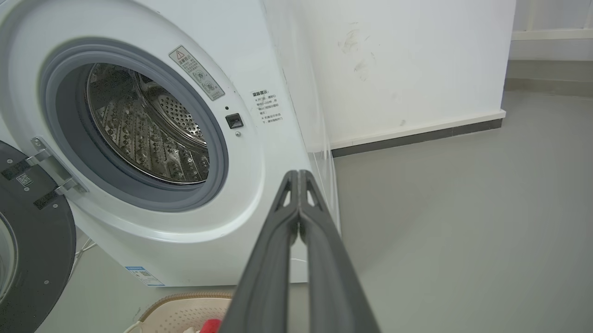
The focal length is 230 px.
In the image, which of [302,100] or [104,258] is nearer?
[302,100]

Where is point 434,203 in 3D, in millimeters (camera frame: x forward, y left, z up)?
(708, -434, -124)

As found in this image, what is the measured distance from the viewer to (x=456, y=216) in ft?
2.138

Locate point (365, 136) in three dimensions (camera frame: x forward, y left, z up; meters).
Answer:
(0.988, -0.304, 0.121)

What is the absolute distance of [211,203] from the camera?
48.0 centimetres

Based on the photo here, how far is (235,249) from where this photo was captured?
1.744 feet

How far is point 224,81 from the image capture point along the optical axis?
32.4cm

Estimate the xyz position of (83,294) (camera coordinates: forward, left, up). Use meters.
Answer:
(0.813, 0.791, -0.488)

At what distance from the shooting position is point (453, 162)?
82.3 centimetres

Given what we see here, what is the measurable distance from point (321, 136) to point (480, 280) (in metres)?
0.505

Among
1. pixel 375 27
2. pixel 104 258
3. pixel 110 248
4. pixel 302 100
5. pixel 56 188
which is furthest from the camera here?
pixel 104 258

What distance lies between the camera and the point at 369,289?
56.0cm

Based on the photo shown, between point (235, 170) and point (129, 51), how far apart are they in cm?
23.5

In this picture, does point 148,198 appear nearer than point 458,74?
Yes

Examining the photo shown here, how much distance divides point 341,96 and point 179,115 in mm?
610

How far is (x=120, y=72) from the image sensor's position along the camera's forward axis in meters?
0.620

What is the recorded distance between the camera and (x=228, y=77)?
302 millimetres

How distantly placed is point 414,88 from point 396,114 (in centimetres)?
11.7

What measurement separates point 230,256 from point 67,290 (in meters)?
0.840

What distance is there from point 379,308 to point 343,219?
0.293m

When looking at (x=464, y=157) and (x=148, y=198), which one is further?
(x=464, y=157)

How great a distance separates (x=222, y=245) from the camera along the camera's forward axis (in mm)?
526

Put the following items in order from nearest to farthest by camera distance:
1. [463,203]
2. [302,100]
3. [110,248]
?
[302,100] → [110,248] → [463,203]
